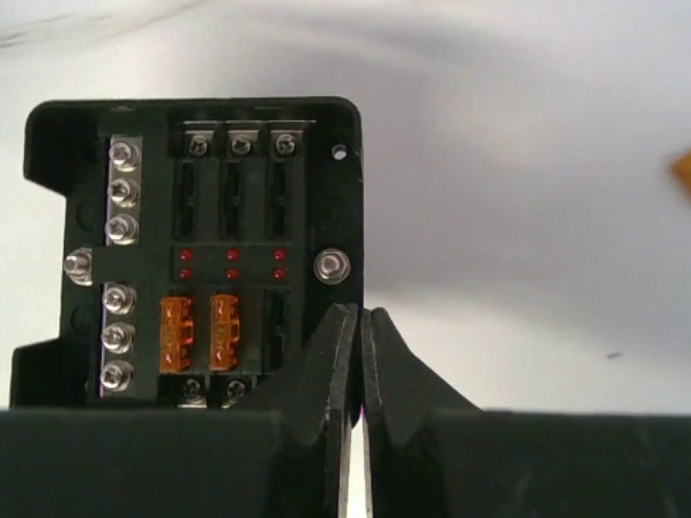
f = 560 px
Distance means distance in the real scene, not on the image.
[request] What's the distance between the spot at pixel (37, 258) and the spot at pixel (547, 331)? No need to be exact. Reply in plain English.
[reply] Straight-line distance, the spot at pixel (37, 258) to the spot at pixel (547, 331): 8 inches.
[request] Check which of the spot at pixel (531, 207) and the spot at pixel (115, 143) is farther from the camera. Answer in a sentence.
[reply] Between the spot at pixel (531, 207) and the spot at pixel (115, 143), the greater distance from the camera belongs to the spot at pixel (531, 207).
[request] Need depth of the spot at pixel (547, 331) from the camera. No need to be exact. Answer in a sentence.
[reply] Measured from the camera, the spot at pixel (547, 331) is 8 inches away.
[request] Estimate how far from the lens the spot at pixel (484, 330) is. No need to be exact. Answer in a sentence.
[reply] The distance between the lens and the spot at pixel (484, 330) is 8 inches.
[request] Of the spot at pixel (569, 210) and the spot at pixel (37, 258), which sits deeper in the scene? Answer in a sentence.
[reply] Of the spot at pixel (569, 210) and the spot at pixel (37, 258), the one farther from the camera is the spot at pixel (37, 258).
